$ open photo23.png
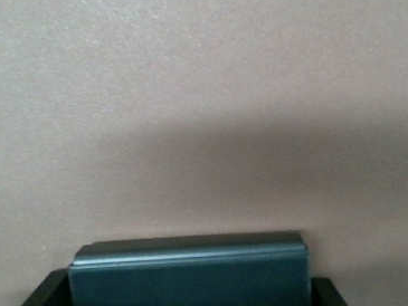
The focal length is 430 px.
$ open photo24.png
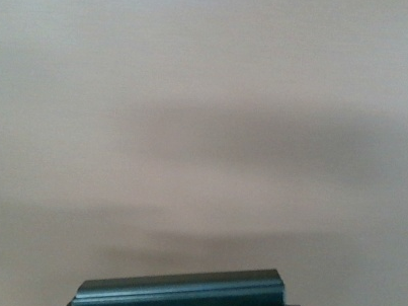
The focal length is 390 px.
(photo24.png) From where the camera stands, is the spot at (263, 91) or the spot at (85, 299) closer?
When the spot at (263, 91) and the spot at (85, 299) are compared by distance to the camera, the closer is the spot at (85, 299).
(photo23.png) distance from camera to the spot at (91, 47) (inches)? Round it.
In camera coordinates, the spot at (91, 47) has a depth of 5 inches.
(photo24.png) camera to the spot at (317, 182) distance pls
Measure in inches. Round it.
The camera sees the spot at (317, 182) at a depth of 8 inches.
